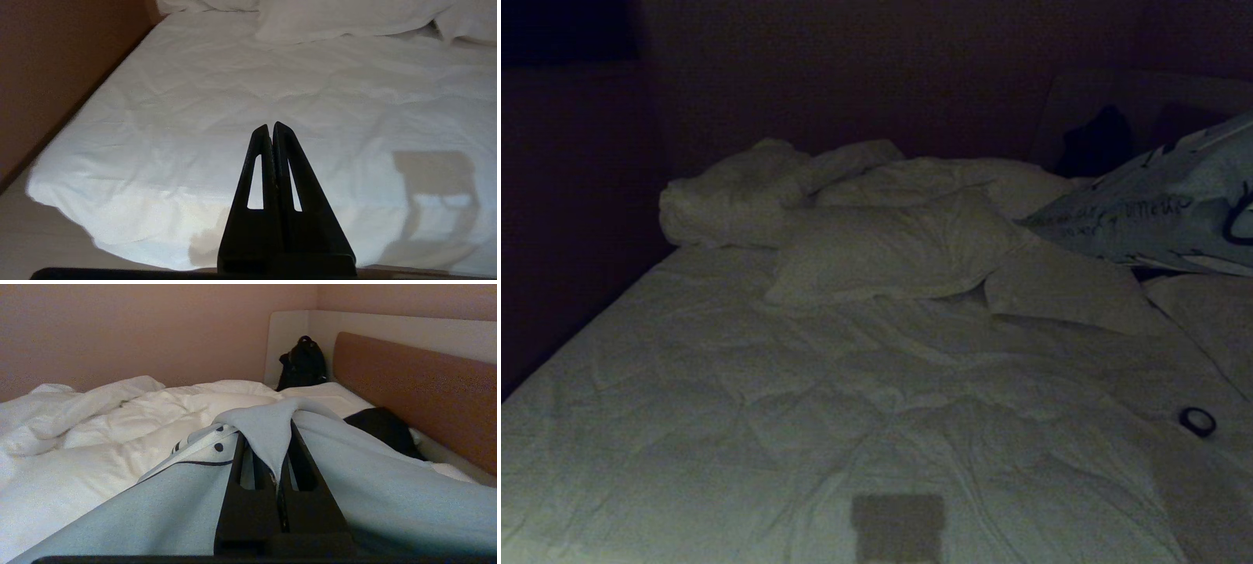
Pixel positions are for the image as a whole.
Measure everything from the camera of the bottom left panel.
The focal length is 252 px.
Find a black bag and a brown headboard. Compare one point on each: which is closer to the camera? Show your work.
Black bag: at (304, 364), depth: about 175.5 cm
Brown headboard: at (419, 388), depth: about 101.5 cm
Comparison: 101.5 < 175.5
Answer: brown headboard
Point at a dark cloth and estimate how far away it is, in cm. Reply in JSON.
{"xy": [382, 427], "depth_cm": 110.1}
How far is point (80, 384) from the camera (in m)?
2.038
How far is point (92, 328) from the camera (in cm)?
188.0
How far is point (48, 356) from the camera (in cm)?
191.1
